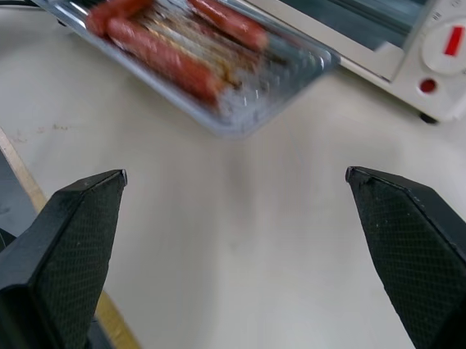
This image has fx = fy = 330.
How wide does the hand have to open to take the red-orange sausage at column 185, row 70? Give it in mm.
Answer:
21
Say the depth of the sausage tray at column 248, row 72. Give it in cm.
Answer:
24.2
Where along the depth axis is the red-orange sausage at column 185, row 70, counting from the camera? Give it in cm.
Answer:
21.8
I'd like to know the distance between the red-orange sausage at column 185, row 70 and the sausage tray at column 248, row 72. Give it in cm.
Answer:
5.0
